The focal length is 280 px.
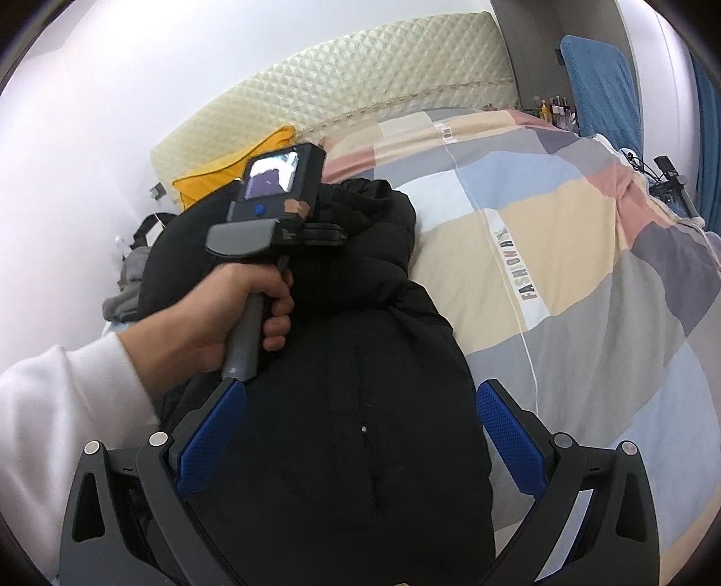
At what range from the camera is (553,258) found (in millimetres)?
270

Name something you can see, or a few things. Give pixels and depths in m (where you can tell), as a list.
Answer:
- white wall (91, 134)
- black padded jacket (343, 405): 0.202 m

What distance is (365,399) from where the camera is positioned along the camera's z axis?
0.201 m

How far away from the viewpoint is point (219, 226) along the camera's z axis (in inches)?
8.33

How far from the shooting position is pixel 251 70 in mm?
821

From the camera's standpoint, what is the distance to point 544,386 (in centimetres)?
17.9

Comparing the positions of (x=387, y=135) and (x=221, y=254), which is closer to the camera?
(x=221, y=254)

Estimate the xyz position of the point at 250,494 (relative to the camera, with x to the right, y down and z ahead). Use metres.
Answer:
(-0.075, 0.138, 0.149)

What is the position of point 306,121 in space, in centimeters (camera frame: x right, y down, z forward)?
(-20.1, -70.9, 93.0)

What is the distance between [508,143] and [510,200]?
0.848 ft

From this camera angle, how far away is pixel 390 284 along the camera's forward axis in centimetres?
27.7

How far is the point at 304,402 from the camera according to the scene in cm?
20.9

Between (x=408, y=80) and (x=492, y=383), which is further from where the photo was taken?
(x=408, y=80)

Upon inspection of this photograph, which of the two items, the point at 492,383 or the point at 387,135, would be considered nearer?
the point at 492,383

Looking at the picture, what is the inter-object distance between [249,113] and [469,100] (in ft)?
2.939

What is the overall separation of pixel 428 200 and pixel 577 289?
295 mm

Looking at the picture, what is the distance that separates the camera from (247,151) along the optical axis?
0.928 metres

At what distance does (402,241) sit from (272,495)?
29.0 centimetres
